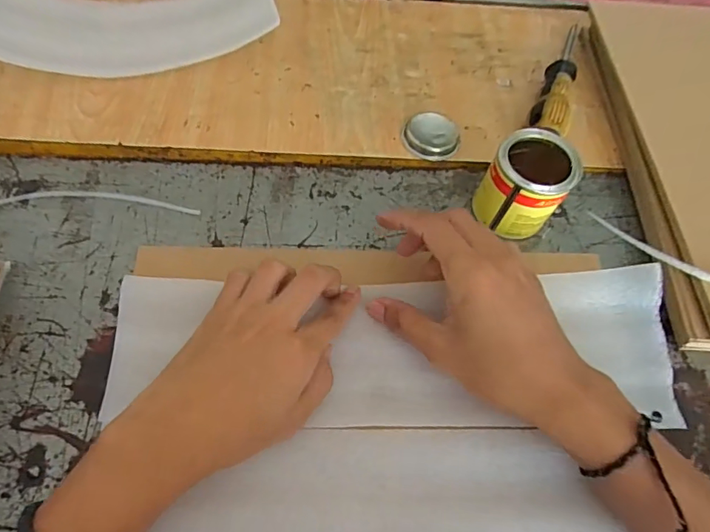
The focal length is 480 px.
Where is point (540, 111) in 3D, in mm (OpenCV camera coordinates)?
(149, -123, 416)

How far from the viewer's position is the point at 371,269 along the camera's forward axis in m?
0.350

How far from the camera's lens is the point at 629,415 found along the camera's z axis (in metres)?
0.263

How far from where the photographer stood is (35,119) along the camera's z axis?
0.378 meters

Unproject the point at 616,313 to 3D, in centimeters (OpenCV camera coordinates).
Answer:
(17.3, 3.4, 33.6)

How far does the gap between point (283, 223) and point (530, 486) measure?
0.795 ft

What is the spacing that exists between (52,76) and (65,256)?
17.4 centimetres

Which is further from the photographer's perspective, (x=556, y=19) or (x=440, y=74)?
(x=556, y=19)

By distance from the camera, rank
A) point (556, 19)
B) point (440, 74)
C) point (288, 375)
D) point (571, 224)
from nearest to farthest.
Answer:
point (288, 375), point (571, 224), point (440, 74), point (556, 19)

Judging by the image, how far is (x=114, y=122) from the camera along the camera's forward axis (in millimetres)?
389

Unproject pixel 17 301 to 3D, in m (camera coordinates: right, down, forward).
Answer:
(-0.232, 0.024, 0.310)

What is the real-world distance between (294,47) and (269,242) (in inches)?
8.45

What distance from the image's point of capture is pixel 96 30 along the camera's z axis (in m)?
0.430

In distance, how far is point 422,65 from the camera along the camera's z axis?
474mm

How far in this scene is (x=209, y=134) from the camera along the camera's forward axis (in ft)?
1.299

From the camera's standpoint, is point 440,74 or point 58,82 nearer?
point 58,82

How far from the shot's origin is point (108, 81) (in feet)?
1.353

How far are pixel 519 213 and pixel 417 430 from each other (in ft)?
0.569

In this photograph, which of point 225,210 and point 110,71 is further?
point 110,71

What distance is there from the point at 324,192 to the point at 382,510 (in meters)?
0.236

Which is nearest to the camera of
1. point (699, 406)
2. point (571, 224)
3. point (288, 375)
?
point (288, 375)

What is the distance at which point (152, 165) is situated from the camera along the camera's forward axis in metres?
0.385

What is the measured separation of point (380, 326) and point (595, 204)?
8.39 inches
